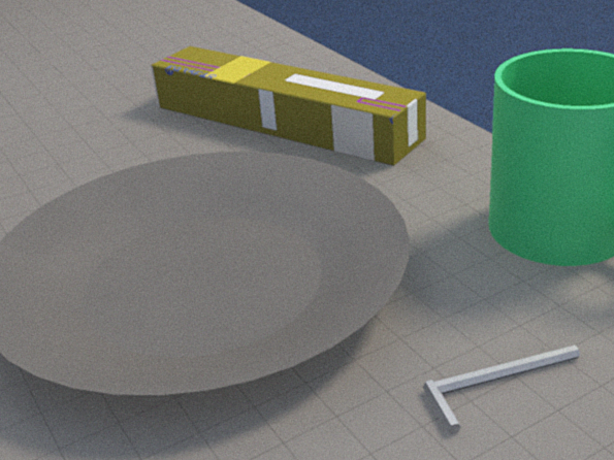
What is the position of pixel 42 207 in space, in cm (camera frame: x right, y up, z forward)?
(-14.6, 1.2, 48.7)

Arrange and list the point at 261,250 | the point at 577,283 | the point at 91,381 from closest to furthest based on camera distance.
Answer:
1. the point at 91,381
2. the point at 577,283
3. the point at 261,250

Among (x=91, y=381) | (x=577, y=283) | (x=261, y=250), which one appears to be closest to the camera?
(x=91, y=381)

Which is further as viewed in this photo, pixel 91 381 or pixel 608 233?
pixel 608 233

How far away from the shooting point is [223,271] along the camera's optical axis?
45.4 cm

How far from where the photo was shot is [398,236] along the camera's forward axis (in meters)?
0.436

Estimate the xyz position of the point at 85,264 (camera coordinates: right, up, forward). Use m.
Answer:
(-0.118, -0.018, 0.466)

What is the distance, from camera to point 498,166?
0.442 metres

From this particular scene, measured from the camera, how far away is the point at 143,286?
449 mm

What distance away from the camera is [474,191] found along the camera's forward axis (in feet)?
1.684

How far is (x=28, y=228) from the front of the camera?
472mm

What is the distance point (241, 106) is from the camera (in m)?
0.600

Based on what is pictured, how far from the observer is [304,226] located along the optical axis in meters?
0.482

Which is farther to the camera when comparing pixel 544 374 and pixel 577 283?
pixel 577 283

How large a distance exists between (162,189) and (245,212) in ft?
0.173

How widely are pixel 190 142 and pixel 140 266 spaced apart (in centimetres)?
15.5

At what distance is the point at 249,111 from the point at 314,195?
0.129m

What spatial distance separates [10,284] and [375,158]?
9.25 inches

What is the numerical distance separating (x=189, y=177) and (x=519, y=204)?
0.198 meters

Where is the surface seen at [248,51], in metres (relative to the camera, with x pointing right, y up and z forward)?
(-0.050, 0.153, 0.743)

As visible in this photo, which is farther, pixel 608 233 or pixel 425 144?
pixel 425 144

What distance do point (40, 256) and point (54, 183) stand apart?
0.369 ft

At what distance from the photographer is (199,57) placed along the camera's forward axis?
0.640 m
